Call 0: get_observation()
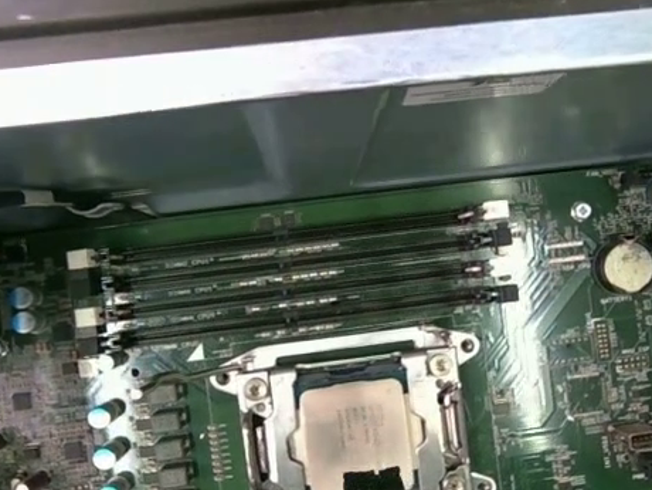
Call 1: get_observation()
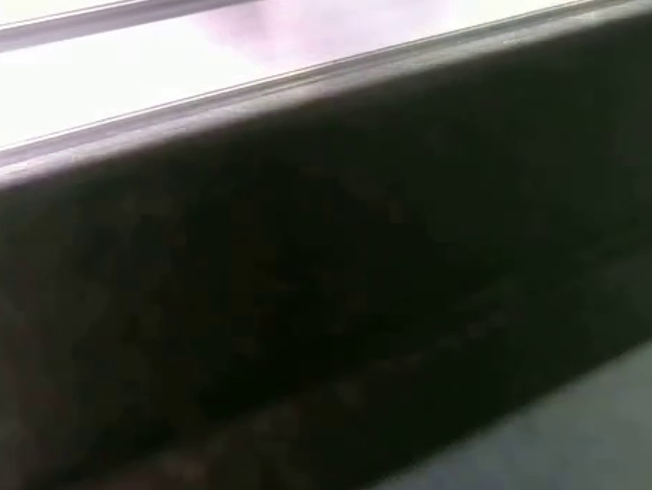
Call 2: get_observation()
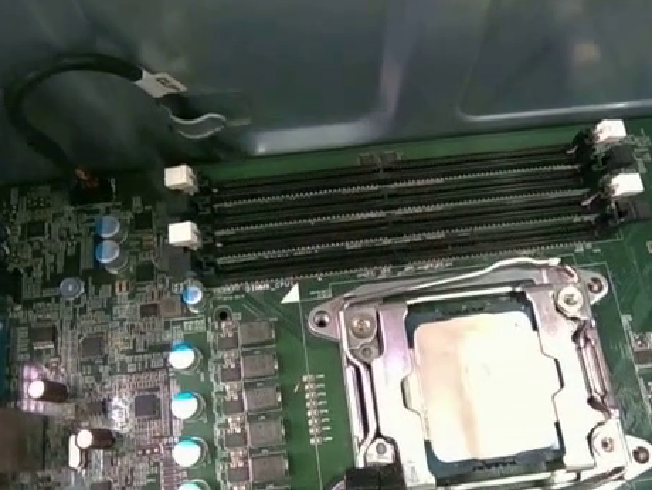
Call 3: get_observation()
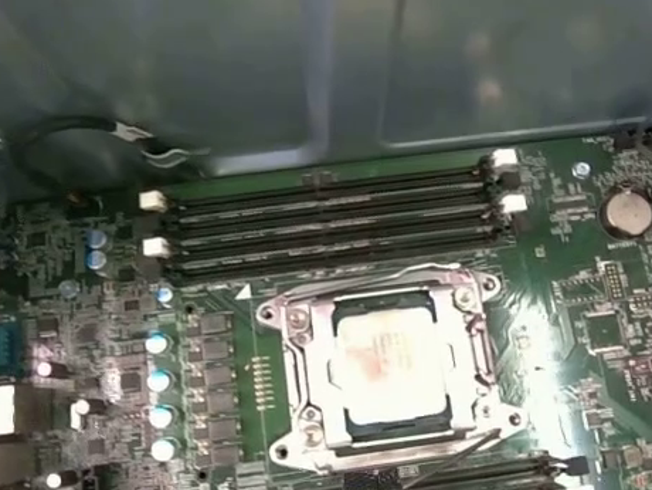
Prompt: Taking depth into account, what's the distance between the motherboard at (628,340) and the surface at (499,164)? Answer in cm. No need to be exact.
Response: About 9 centimetres, straight-line.

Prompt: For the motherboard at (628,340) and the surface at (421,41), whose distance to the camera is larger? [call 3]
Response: the motherboard at (628,340)

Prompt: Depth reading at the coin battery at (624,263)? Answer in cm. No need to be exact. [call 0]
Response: Close to 21 centimetres.

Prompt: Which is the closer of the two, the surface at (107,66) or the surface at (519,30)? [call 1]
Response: Should be the surface at (107,66).

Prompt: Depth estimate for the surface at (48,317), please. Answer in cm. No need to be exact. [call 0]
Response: Maybe 21 centimetres.

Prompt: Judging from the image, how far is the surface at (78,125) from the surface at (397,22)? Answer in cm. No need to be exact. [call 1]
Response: It comes to 12 centimetres.

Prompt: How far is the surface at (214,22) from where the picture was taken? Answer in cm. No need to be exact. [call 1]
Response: 21 centimetres from the camera.

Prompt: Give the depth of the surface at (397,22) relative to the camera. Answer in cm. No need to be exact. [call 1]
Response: Approximately 22 centimetres.

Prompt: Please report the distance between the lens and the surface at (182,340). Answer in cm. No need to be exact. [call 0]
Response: Roughly 21 centimetres.

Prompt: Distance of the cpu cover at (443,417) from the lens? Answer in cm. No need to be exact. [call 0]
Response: Roughly 21 centimetres from the viewpoint.

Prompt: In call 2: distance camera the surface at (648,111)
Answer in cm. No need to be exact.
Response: That's 21 centimetres.

